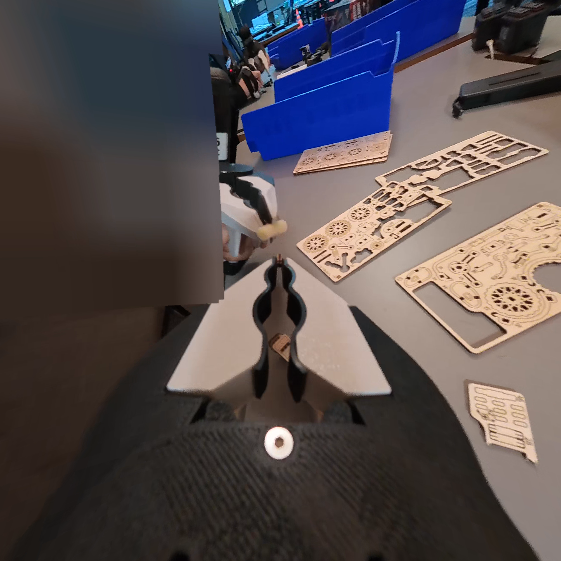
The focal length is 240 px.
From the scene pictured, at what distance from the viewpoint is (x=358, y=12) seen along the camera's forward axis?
0.755 metres

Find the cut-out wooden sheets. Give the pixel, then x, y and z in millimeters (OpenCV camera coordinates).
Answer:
[373,227], at (114, -65, 290)

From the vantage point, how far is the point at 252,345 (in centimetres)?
7.7

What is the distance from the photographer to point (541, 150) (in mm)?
277

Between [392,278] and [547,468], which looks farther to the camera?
[392,278]

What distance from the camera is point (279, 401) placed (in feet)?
0.664

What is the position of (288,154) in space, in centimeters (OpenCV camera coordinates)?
(1.7, -27.9, 52.0)

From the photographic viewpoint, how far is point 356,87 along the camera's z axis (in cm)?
38.4

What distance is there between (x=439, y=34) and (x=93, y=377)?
1033 mm

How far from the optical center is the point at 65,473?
0.144 metres

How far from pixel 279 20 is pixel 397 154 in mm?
5890

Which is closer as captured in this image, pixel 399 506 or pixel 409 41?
pixel 399 506

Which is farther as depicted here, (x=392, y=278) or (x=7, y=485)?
(x=392, y=278)

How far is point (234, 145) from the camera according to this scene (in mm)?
826

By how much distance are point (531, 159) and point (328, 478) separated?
40.7 cm

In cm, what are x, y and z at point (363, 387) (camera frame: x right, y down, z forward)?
(2.3, 3.0, 6.5)

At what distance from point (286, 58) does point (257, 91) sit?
0.407m

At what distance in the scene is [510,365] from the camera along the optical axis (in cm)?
16.5
